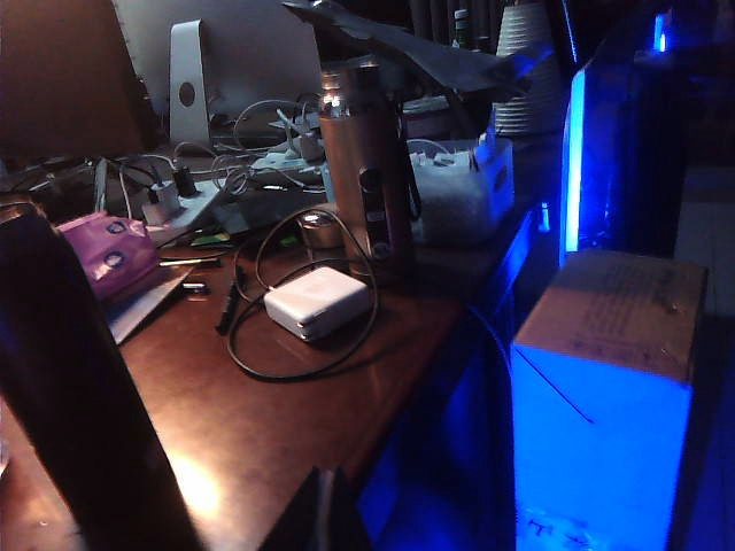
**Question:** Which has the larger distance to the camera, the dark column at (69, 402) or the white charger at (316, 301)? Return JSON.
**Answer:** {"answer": "white charger"}

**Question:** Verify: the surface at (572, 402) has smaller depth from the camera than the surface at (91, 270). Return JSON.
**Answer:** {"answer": true}

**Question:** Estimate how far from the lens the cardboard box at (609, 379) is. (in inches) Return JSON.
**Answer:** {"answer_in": 13.7}

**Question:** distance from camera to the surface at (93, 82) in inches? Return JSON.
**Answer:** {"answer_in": 26.2}

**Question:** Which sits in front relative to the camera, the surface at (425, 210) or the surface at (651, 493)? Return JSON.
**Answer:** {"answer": "surface at (651, 493)"}

